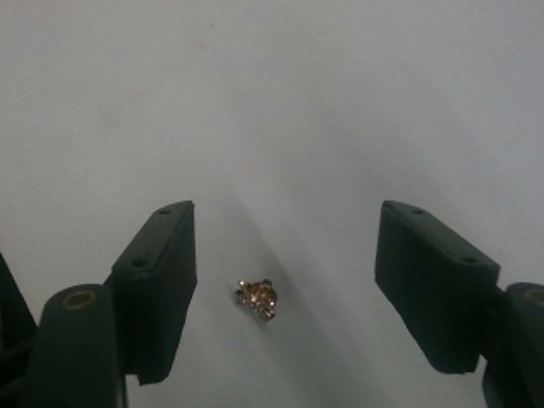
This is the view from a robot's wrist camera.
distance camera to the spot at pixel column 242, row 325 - 13.4 centimeters
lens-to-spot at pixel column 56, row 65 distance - 14.8 centimeters
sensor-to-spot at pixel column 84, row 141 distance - 14.2 centimeters
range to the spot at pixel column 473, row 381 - 13.1 centimeters
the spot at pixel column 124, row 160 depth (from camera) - 14.2 centimeters
